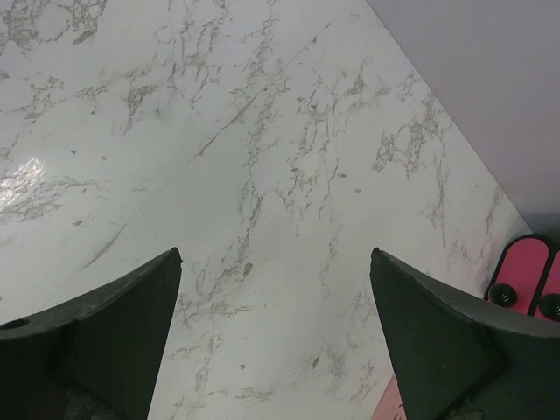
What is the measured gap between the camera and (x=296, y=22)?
36.0 cm

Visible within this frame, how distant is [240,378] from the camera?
13.14 inches

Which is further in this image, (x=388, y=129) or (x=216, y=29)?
(x=388, y=129)

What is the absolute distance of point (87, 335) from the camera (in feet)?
0.25

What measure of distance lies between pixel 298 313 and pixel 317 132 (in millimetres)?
193

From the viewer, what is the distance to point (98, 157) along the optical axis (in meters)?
0.29

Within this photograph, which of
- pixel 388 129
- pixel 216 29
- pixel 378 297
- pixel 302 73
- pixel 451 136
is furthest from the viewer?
pixel 451 136

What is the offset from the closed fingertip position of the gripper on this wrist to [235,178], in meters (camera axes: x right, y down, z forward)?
(-0.040, -0.053, 0.186)

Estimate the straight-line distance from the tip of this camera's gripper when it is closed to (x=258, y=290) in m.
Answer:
0.20

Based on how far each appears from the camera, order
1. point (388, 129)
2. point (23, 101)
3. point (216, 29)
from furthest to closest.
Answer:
point (388, 129) → point (216, 29) → point (23, 101)

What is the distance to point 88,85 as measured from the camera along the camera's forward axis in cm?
28.8

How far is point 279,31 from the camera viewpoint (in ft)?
1.16

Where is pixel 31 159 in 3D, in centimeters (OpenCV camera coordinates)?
(-19.9, -4.1, 27.2)

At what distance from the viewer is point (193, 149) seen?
1.050 ft

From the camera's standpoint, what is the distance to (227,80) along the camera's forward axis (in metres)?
0.33

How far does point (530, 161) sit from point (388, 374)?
12.15 inches

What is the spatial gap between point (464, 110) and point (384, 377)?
0.34 meters

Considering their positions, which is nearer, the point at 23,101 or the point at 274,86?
the point at 23,101

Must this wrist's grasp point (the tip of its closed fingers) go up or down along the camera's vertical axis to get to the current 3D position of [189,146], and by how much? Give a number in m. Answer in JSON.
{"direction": "up", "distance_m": 0.080}

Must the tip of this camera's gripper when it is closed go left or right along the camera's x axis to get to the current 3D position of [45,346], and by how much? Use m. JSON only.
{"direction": "left", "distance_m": 0.042}

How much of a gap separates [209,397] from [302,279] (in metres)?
0.14

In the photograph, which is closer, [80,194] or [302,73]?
[80,194]

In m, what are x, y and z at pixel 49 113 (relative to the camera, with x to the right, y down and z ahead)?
(-0.188, -0.080, 0.277)

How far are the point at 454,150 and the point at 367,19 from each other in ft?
0.64

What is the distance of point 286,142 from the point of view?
13.98 inches

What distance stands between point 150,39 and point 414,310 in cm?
31.7

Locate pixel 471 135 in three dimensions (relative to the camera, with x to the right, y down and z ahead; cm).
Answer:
(25.1, -9.8, 44.1)
